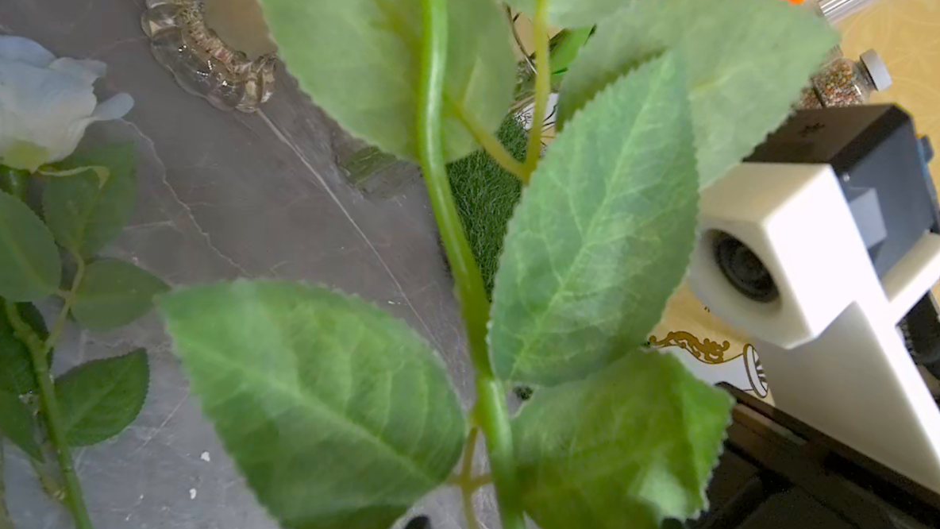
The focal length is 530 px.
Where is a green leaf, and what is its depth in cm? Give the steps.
Position in the image: (303, 420)
Endpoints: (258, 281), (401, 514)
Size in pixels = √((401 - 258)² + (514 - 281)²) = 273 px
Physical size ≈ 4.3 cm
Depth = focal length · physical size / size in pixels = 530 · 4.3 / 273 = 8.3 cm
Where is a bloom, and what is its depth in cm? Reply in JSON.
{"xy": [1, 102], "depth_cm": 22.1}
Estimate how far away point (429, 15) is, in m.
0.084
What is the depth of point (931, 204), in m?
0.104
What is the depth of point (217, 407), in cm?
7.2
